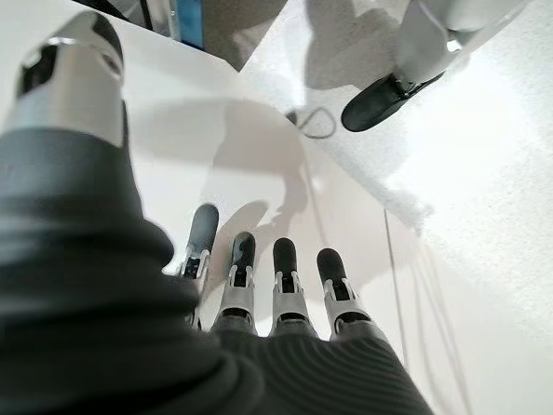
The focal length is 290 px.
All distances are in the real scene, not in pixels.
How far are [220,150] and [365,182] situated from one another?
432 millimetres

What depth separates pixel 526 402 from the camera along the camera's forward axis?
0.366 m

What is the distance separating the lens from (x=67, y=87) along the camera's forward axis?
5.8 cm

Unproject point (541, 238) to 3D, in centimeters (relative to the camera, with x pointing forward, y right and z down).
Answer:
(58.7, 47.3, 5.4)

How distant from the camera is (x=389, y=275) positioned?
13.80 inches

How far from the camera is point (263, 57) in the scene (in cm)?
61.4

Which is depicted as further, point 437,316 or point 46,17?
point 437,316

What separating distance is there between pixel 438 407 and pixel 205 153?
26.1cm

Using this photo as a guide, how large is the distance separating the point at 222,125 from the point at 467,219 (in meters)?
0.524

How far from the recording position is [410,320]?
0.305 m

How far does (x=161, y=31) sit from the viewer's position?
394 millimetres

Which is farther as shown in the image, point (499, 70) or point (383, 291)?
point (499, 70)

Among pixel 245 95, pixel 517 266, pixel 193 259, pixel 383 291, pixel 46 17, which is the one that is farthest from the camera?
pixel 517 266

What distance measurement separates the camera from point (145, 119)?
227 millimetres

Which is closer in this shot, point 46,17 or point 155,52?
point 46,17

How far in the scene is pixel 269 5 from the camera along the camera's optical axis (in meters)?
0.584

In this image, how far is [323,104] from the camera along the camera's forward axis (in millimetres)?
610

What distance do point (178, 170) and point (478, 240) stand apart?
61.9cm

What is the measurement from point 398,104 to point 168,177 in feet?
1.588

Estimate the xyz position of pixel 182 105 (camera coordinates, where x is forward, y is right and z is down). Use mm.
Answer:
(291, -97, -106)

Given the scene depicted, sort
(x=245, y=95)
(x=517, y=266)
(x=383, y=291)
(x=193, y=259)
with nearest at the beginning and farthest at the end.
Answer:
1. (x=193, y=259)
2. (x=383, y=291)
3. (x=245, y=95)
4. (x=517, y=266)

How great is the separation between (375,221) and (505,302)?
15.20 inches

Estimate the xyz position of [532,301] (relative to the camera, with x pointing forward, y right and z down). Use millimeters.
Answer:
(624, 482, 176)
